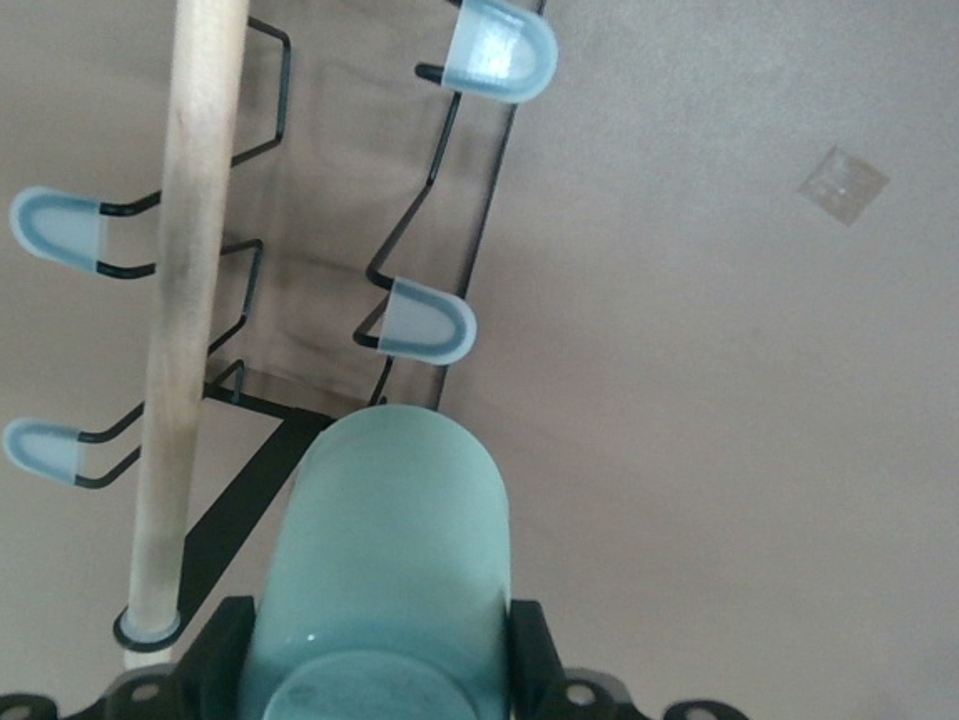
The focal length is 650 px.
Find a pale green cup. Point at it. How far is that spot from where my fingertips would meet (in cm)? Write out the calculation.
Where the fingertips would meet: pixel (386, 630), depth: about 16.4 cm
Pale green cup: pixel (375, 689), depth: about 12.5 cm
Forward = object depth - fingertip depth = 12.5 - 16.4 = -3.9 cm
Right of the fingertips: about 0.0 cm
Down from the fingertips: about -0.3 cm
Total distance = sqrt(forward^2 + right^2 + down^2) = sqrt((-3.9)^2 + 0.0^2 + (-0.3)^2) = 3.9 cm
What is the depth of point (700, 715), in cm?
10.4
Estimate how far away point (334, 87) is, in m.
0.291
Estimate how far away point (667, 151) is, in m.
0.283
